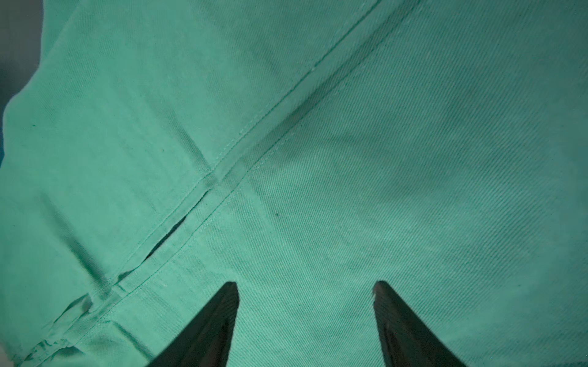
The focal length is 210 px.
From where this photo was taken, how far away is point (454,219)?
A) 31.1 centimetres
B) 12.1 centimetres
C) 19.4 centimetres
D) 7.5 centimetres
B)
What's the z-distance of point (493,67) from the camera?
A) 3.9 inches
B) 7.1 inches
A)
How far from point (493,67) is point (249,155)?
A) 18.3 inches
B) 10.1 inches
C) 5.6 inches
C)
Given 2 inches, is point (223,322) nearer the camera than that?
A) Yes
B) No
B)
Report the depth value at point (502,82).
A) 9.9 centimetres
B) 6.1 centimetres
A)
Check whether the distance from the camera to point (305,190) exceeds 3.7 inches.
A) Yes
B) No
A)
